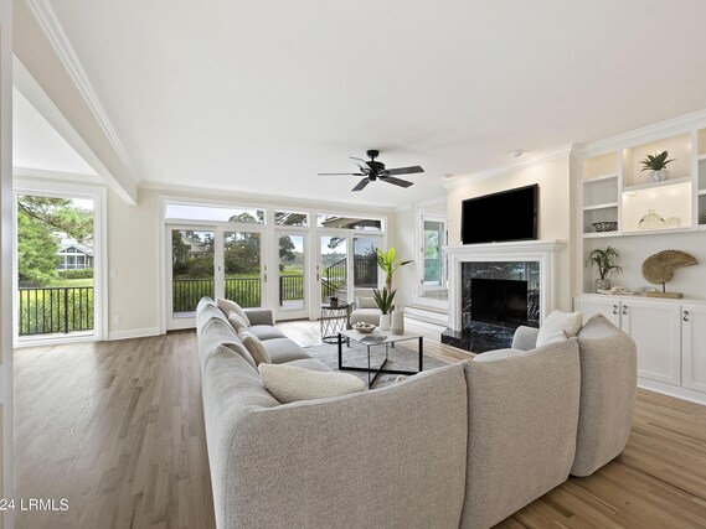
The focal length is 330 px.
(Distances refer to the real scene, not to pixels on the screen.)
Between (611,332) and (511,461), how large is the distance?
1.19 meters

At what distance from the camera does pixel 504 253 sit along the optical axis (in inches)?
178

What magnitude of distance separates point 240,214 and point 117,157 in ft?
8.37

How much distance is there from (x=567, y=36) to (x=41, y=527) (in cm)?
387

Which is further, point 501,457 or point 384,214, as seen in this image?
point 384,214

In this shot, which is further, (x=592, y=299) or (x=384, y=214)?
(x=384, y=214)

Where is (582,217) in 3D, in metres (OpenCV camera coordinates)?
(2.84, -0.58, 3.94)

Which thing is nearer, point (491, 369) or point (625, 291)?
point (491, 369)

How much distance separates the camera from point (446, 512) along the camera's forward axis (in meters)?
1.33

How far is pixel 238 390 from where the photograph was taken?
1.28 m

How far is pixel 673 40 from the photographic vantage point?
1.96 meters

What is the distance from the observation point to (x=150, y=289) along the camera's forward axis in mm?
5700

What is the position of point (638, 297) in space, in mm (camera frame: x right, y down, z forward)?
(2974, 347, 3299)

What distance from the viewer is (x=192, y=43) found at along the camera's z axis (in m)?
2.14

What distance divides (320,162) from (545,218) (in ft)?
10.0

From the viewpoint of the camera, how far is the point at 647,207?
3.56 m

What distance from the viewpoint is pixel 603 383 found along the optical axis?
5.96ft

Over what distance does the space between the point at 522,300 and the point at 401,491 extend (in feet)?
12.7

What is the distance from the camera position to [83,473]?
203cm

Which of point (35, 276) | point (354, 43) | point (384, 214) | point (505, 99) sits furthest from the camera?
point (384, 214)

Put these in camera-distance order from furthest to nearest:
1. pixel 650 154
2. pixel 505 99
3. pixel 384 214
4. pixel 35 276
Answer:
pixel 384 214 → pixel 35 276 → pixel 650 154 → pixel 505 99

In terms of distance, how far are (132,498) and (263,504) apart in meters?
1.32

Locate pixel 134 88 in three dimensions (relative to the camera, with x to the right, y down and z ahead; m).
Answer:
(-1.72, -1.39, 2.69)
